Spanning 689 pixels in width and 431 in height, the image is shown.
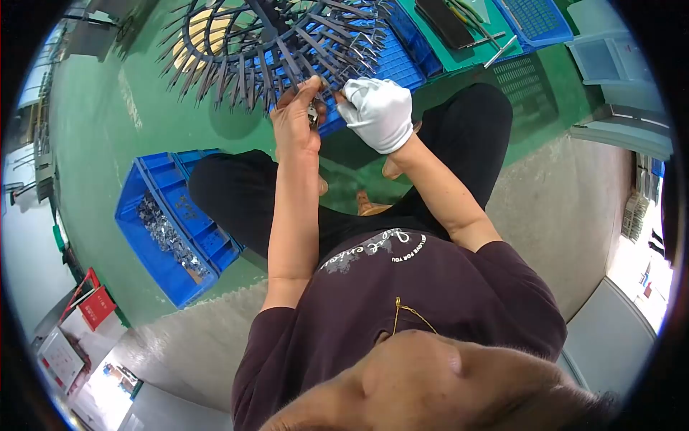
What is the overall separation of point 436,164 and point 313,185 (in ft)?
0.629

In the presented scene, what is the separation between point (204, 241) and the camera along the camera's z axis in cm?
51.0

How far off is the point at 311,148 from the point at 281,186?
68 millimetres

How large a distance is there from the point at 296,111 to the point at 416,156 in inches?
7.14

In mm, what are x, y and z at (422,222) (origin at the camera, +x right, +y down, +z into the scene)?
(158, 20, 409)

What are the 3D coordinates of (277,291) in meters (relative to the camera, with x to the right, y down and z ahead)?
(-0.096, 0.120, 0.306)

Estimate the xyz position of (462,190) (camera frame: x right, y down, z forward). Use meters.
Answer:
(0.199, -0.034, 0.324)

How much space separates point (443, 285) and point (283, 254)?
0.233 metres

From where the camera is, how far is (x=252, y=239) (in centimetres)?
58.8

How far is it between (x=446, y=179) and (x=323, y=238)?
0.830ft

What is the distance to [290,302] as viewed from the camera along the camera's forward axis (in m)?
0.271

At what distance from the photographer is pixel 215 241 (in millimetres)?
538

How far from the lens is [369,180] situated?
31.70 inches

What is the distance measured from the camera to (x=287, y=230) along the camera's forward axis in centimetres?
32.1

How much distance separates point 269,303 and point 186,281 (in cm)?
57.2

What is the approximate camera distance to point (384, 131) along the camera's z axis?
273 mm

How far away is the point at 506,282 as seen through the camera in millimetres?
179

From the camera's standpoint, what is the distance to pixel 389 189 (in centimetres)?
81.2

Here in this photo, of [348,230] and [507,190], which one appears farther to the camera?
[507,190]

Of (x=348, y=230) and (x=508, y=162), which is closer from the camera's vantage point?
(x=348, y=230)
